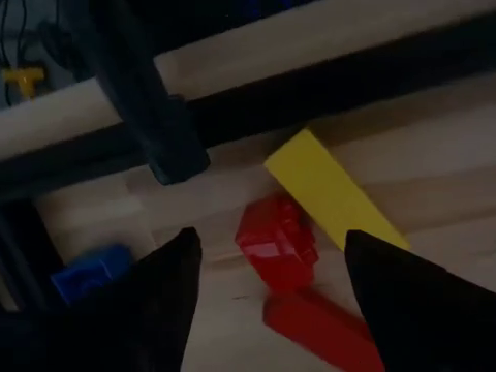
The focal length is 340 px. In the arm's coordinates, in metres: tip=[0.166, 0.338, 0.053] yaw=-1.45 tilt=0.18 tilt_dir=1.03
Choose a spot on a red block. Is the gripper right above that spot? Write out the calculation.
Red block: pixel (276, 243)
Spot straight below the gripper: (282, 214)
Error right in the picture ≈ -0.001 m
Error up in the picture ≈ -0.011 m
Picture right, in the arm's axes = (cos(yaw), sin(yaw)) = (cos(-1.45), sin(-1.45)) = (0.121, -0.993)
Picture up, in the arm's axes = (-sin(yaw), cos(yaw)) = (0.993, 0.121)
Move = error right × picture right + error up × picture up = -0.001 × (0.121, -0.993) + (-0.011) × (0.993, 0.121) = (-0.011, 0.000) m
New position = tip + move = (0.166, 0.338) + (-0.011, 0.000) = (0.155, 0.338) m
Distance to move = √((-0.011)² + 0.000²) = 0.011 m
Lined up (within 0.02 m)? 0.011 < 0.02, so yes
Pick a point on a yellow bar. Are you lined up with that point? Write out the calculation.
Yellow bar: pixel (328, 191)
Spot straight below the gripper: (282, 214)
Error right in the picture ≈ 0.019 m
Error up in the picture ≈ 0.010 m
Picture right, in the arm's axes = (cos(yaw), sin(yaw)) = (cos(-1.45), sin(-1.45)) = (0.121, -0.993)
Picture up, in the arm's axes = (-sin(yaw), cos(yaw)) = (0.993, 0.121)
Move = error right × picture right + error up × picture up = 0.019 × (0.121, -0.993) + 0.010 × (0.993, 0.121) = (0.012, -0.018) m
New position = tip + move = (0.166, 0.338) + (0.012, -0.018) = (0.178, 0.320) m
Distance to move = √(0.012² + (-0.018)²) = 0.022 m
Lined up (within 0.02 m)? 0.022 ≥ 0.02, so no
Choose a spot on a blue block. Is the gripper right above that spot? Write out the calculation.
Blue block: pixel (91, 273)
Spot straight below the gripper: (282, 214)
Error right in the picture ≈ -0.093 m
Error up in the picture ≈ -0.035 m
Picture right, in the arm's axes = (cos(yaw), sin(yaw)) = (cos(-1.45), sin(-1.45)) = (0.121, -0.993)
Picture up, in the arm's axes = (-sin(yaw), cos(yaw)) = (0.993, 0.121)
Move = error right × picture right + error up × picture up = -0.093 × (0.121, -0.993) + (-0.035) × (0.993, 0.121) = (-0.046, 0.088) m
New position = tip + move = (0.166, 0.338) + (-0.046, 0.088) = (0.120, 0.426) m
Distance to move = √((-0.046)² + 0.088²) = 0.099 m
Lined up (within 0.02 m)? 0.099 ≥ 0.02, so no
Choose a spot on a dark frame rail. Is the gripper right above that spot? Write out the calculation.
Dark frame rail: pixel (237, 112)
Spot straight below the gripper: (282, 214)
Error right in the picture ≈ -0.018 m
Error up in the picture ≈ 0.042 m
Picture right, in the arm's axes = (cos(yaw), sin(yaw)) = (cos(-1.45), sin(-1.45)) = (0.121, -0.993)
Picture up, in the arm's axes = (-sin(yaw), cos(yaw)) = (0.993, 0.121)
Move = error right × picture right + error up × picture up = -0.018 × (0.121, -0.993) + 0.042 × (0.993, 0.121) = (0.040, 0.023) m
New position = tip + move = (0.166, 0.338) + (0.040, 0.023) = (0.206, 0.361) m
Distance to move = √(0.040² + 0.023²) = 0.046 m
Lined up (within 0.02 m)? 0.046 ≥ 0.02, so no
